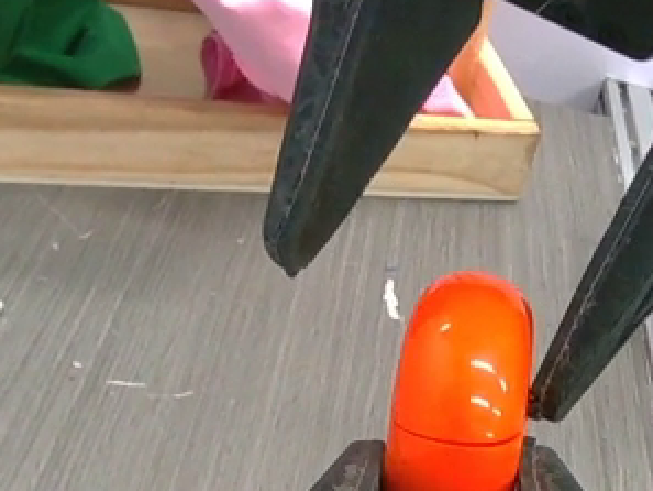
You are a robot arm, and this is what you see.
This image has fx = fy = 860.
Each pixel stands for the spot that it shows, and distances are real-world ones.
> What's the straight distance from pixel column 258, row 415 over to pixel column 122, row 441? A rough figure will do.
around 61mm
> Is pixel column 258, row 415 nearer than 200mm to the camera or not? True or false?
false
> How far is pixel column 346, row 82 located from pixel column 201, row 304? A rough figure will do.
around 329mm
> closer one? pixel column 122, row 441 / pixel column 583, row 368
pixel column 583, row 368
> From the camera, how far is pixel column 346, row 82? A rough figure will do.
around 140mm
